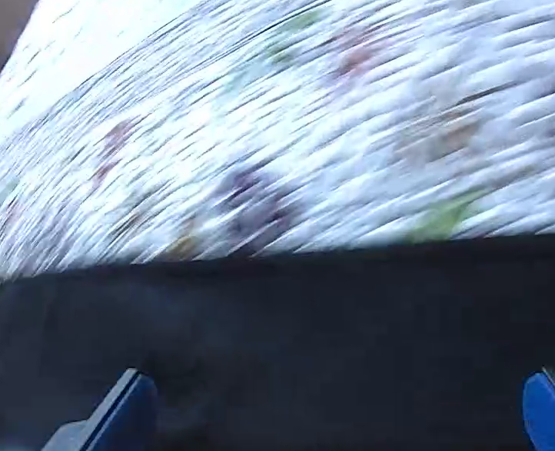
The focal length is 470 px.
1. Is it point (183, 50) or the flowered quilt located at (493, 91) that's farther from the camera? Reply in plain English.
Measured from the camera, the farther of point (183, 50) and the flowered quilt located at (493, 91) is point (183, 50).
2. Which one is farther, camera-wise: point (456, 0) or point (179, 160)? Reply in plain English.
As for point (456, 0) and point (179, 160), the farther away is point (179, 160).
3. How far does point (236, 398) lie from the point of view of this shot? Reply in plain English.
The scene depth at point (236, 398) is 10.2 inches.
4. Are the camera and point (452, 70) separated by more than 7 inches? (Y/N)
Y
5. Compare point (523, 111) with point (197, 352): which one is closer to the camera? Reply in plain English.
Looking at point (523, 111) and point (197, 352), the camera sits closer to point (523, 111).
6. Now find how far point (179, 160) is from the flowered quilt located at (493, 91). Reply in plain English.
The actual distance between the flowered quilt located at (493, 91) and point (179, 160) is close to 10.6 inches.
